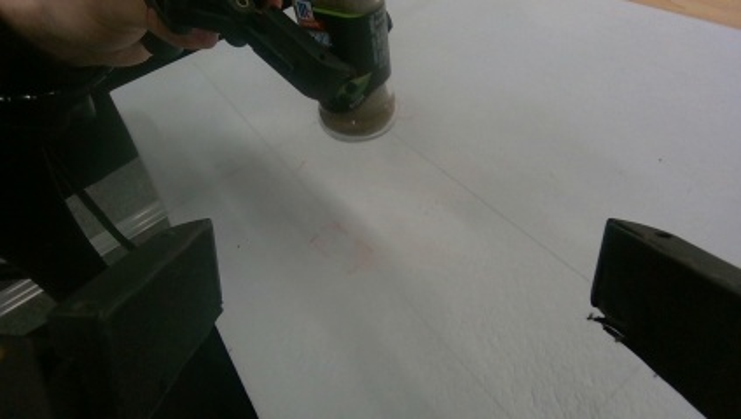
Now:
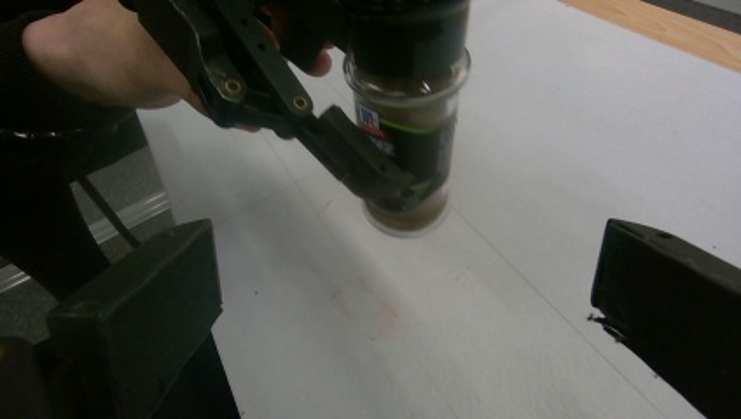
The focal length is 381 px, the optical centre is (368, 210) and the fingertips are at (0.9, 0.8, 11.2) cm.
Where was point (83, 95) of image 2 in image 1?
[54, 52]
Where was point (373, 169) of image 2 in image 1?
[313, 57]
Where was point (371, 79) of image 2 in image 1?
out of view
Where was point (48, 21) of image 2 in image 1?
out of view
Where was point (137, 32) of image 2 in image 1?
out of view
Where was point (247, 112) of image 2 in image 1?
[196, 15]
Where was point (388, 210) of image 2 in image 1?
[338, 112]
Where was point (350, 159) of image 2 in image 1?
[292, 53]
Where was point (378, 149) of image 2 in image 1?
[317, 41]
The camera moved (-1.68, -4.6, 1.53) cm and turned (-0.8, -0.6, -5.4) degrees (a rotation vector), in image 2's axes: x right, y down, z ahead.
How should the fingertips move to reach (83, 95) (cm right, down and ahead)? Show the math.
Same point in image 1: (54, 52)
Lens distortion: small
With the camera's turn undone = (54, 52) rotated by (0.8, 0.6, 5.4) degrees = (75, 18)
Disparity in y = 18 − 95 = -77 px
Pixels from centre = 18 − 210 = -192 px
Depth = (focal length × move down − pixels from centre × move ahead) ÷ disparity = (381 × (-4.6) − (-192) × 1.53) ÷ (-77) = (-1752.6 − (-293.76)) ÷ (-77) = -1458.84 ÷ (-77) = 18.9 cm
Right of the camera ≈ -14.3 cm
Down from the camera ≈ -5.8 cm
Offset = (right, down, depth) − fingertips = (-14.3, -5.8, 18.9) − (0.9, 0.8, 11.2) = (-15.2, -6.6, 7.7) cm
Would the fingertips close on that exact spot? no
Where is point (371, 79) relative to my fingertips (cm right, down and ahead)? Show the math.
Same point in image 1: out of view, so can't triangulate
Estimated depth ≈ 11.9 cm
Right of the camera = (x − centre x) × depth ÷ focal length = (371 − 368) × 11.9 ÷ 381 = 0.1 cm
Down from the camera = (y − centre y) × depth ÷ focal length = (79 − 210) × 11.9 ÷ 381 = -4.1 cm
Offset = (right, down, depth) − fingertips = (0.1, -4.1, 11.9) − (0.9, 0.8, 11.2) = (-0.8, -4.9, 0.7) cm
Would the fingertips close on that exact spot? no
